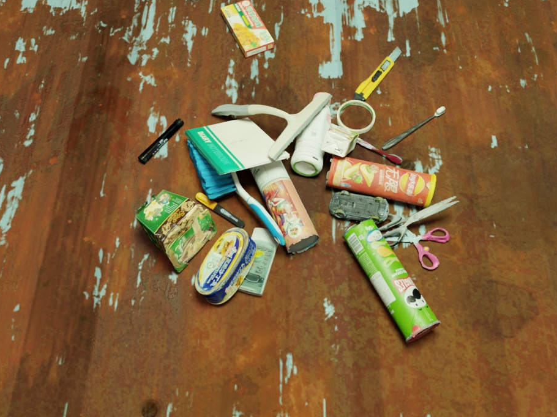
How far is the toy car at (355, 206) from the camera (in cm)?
114.2
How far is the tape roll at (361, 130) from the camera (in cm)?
126.2
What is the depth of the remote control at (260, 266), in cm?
110.3
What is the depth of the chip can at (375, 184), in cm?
115.6
